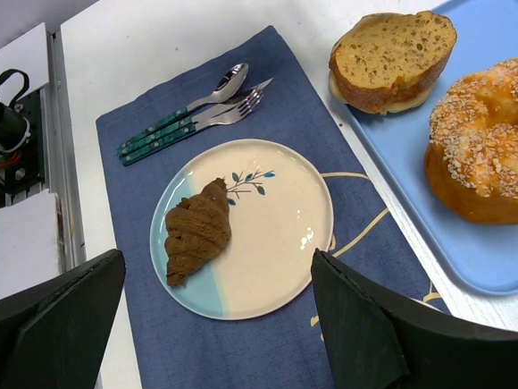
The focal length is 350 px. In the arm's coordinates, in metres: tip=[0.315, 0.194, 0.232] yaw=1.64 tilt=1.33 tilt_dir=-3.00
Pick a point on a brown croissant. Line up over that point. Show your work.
Brown croissant: at (197, 224)
Spot straight below the gripper: (294, 326)
Error right in the image ~ -0.085 m
Error up in the image ~ 0.099 m
Image right, in the arm's axes = (cos(yaw), sin(yaw)) = (cos(1.64), sin(1.64)) = (-0.069, 0.998)
Image up, in the arm's axes = (-sin(yaw), cos(yaw)) = (-0.998, -0.069)
Move = error right * image right + error up * image up = -0.085 * (-0.069, 0.998) + 0.099 * (-0.998, -0.069) = (-0.093, -0.092) m
Goal = tip + move = (0.315, 0.194) + (-0.093, -0.092) = (0.222, 0.102) m
Distance to move = sqrt((-0.093)**2 + (-0.092)**2) = 0.131 m
Lined up before moving (within 0.02 m)? 0.131 >= 0.02, so no
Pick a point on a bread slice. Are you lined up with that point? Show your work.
Bread slice: at (388, 62)
Spot straight below the gripper: (294, 326)
Error right in the image ~ 0.119 m
Error up in the image ~ 0.233 m
Image right, in the arm's axes = (cos(yaw), sin(yaw)) = (cos(1.64), sin(1.64)) = (-0.069, 0.998)
Image up, in the arm's axes = (-sin(yaw), cos(yaw)) = (-0.998, -0.069)
Move = error right * image right + error up * image up = 0.119 * (-0.069, 0.998) + 0.233 * (-0.998, -0.069) = (-0.241, 0.103) m
Goal = tip + move = (0.315, 0.194) + (-0.241, 0.103) = (0.074, 0.297) m
Distance to move = sqrt((-0.241)**2 + 0.103**2) = 0.262 m
Lined up (within 0.02 m)? 0.262 >= 0.02, so no
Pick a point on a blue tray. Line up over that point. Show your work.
Blue tray: at (475, 254)
Spot straight below the gripper: (294, 326)
Error right in the image ~ 0.164 m
Error up in the image ~ 0.053 m
Image right, in the arm's axes = (cos(yaw), sin(yaw)) = (cos(1.64), sin(1.64)) = (-0.069, 0.998)
Image up, in the arm's axes = (-sin(yaw), cos(yaw)) = (-0.998, -0.069)
Move = error right * image right + error up * image up = 0.164 * (-0.069, 0.998) + 0.053 * (-0.998, -0.069) = (-0.064, 0.160) m
Goal = tip + move = (0.315, 0.194) + (-0.064, 0.160) = (0.251, 0.354) m
Distance to move = sqrt((-0.064)**2 + 0.160**2) = 0.172 m
Lined up before moving (within 0.02 m)? 0.172 >= 0.02, so no
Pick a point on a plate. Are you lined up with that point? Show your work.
Plate: at (280, 216)
Spot straight below the gripper: (294, 326)
Error right in the image ~ -0.005 m
Error up in the image ~ 0.112 m
Image right, in the arm's axes = (cos(yaw), sin(yaw)) = (cos(1.64), sin(1.64)) = (-0.069, 0.998)
Image up, in the arm's axes = (-sin(yaw), cos(yaw)) = (-0.998, -0.069)
Move = error right * image right + error up * image up = -0.005 * (-0.069, 0.998) + 0.112 * (-0.998, -0.069) = (-0.111, -0.013) m
Goal = tip + move = (0.315, 0.194) + (-0.111, -0.013) = (0.204, 0.181) m
Distance to move = sqrt((-0.111)**2 + (-0.013)**2) = 0.112 m
Lined up (within 0.02 m)? 0.112 >= 0.02, so no
